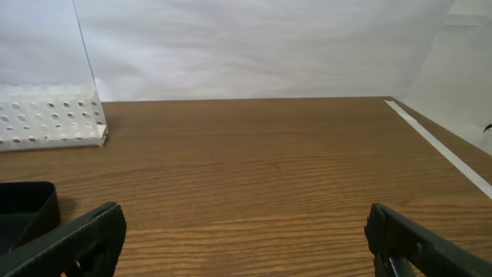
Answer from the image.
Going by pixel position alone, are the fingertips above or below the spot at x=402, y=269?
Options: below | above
above

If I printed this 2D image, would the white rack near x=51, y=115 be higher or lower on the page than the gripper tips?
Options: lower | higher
higher

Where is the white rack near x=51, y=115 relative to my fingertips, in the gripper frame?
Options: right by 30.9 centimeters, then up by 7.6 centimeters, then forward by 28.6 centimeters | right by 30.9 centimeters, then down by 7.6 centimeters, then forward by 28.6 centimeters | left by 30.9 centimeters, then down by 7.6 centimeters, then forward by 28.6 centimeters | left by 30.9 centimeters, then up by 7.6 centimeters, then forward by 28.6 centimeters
left by 30.9 centimeters, then down by 7.6 centimeters, then forward by 28.6 centimeters

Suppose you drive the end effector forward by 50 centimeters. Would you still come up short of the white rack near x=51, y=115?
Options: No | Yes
No

